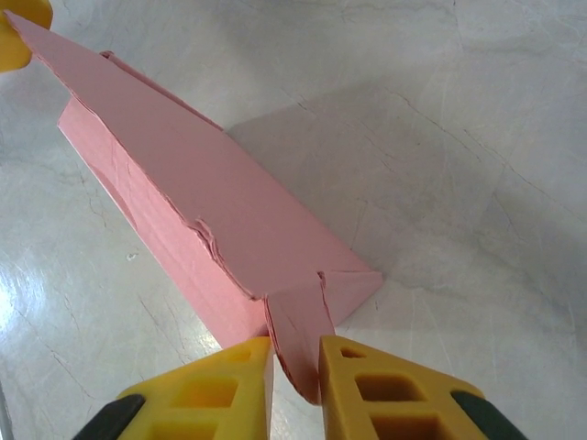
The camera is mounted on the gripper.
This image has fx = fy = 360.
Out of the spot at pixel (152, 346) and the spot at pixel (532, 304), closest to the camera is the spot at pixel (532, 304).
Depth-wise, the spot at pixel (17, 89) exceeds the spot at pixel (237, 113) by ten centimetres.
The camera sees the spot at pixel (359, 356) at a depth of eight centimetres.
In camera coordinates, the spot at pixel (110, 266) has a depth of twenty-eight centimetres.
The distance from the camera to the spot at pixel (106, 26) is thirty-three centimetres.
